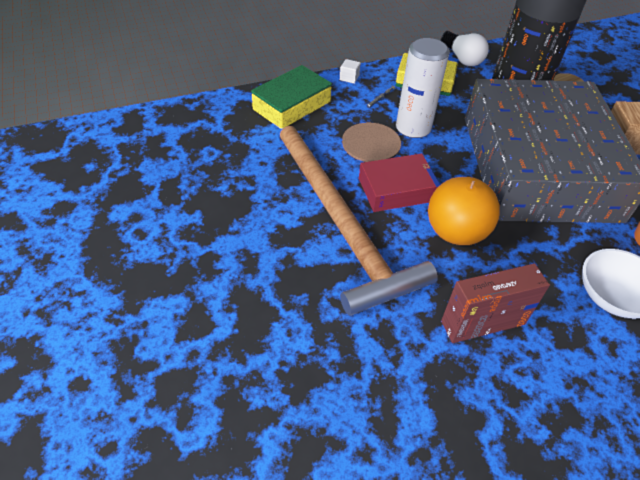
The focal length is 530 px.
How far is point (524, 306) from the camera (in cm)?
55.2
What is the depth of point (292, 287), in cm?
61.2
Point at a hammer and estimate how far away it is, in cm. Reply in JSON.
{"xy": [357, 239], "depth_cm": 62.9}
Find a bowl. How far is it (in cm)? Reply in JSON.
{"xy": [614, 281], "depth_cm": 62.7}
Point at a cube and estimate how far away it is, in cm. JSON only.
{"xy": [349, 71], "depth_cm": 86.4}
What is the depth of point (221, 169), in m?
0.735
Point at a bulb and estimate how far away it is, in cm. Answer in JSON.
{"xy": [467, 47], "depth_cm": 88.7}
